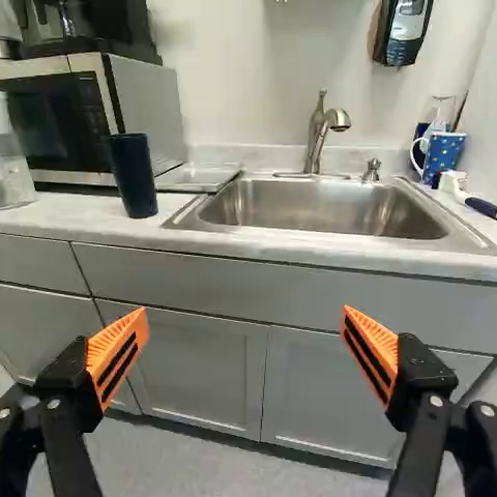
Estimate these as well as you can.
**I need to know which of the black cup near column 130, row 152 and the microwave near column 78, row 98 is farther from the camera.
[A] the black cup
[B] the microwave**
[B] the microwave

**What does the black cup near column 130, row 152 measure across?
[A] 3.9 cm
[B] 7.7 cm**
[B] 7.7 cm

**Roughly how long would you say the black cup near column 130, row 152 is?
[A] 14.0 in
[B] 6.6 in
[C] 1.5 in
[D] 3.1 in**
[B] 6.6 in

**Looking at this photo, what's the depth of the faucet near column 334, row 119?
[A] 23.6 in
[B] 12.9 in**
[A] 23.6 in

